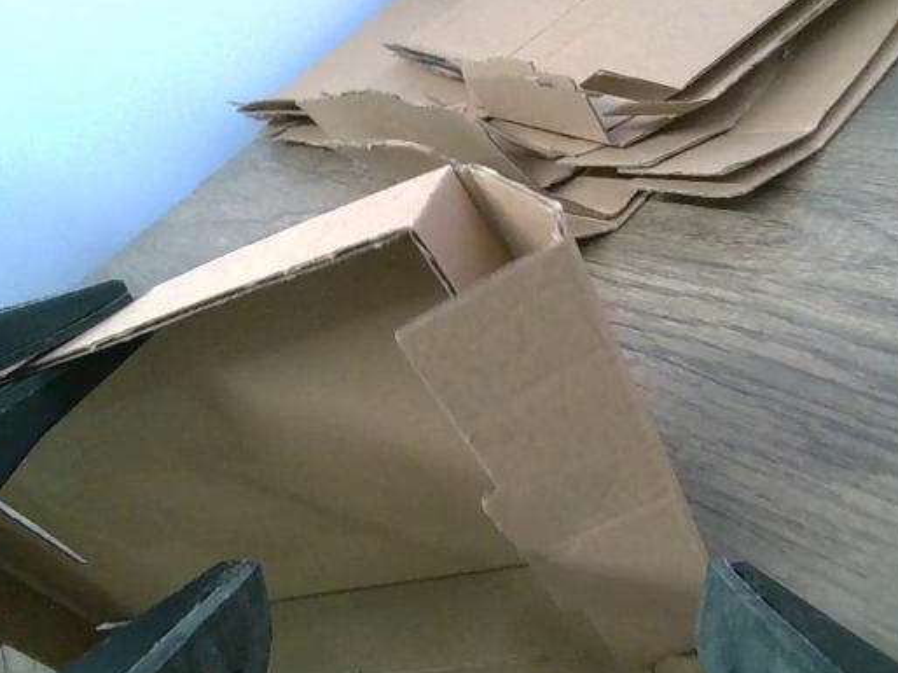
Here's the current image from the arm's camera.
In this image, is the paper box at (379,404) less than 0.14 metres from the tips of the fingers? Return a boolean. true
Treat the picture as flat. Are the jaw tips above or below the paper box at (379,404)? below
